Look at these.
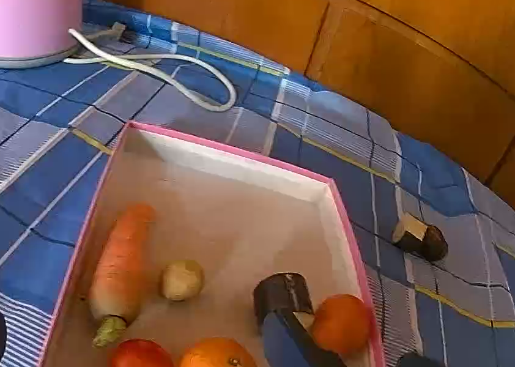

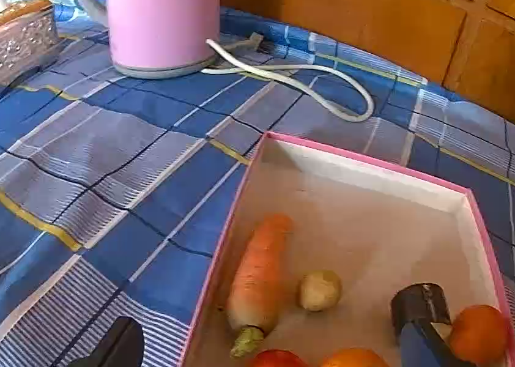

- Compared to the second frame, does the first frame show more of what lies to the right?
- yes
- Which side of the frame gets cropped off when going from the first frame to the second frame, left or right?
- right
